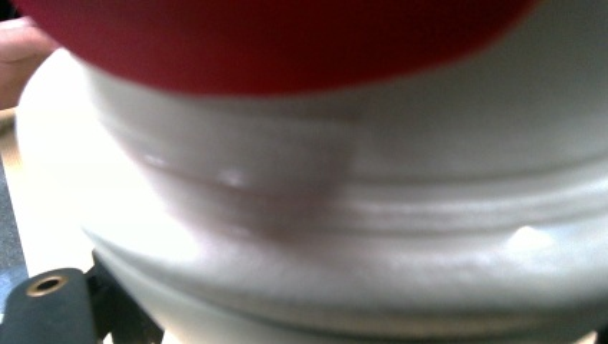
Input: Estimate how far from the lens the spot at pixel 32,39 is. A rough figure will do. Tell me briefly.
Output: Maybe 10in.
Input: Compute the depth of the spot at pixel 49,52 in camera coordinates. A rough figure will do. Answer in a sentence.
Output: I'd estimate 10in.
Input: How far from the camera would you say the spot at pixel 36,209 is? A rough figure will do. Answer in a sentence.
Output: That's 10in.
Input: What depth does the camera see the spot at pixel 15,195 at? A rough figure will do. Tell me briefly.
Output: Somewhere near 10in.
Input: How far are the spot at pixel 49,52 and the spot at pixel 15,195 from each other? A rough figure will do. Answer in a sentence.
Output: I'd say 5in.
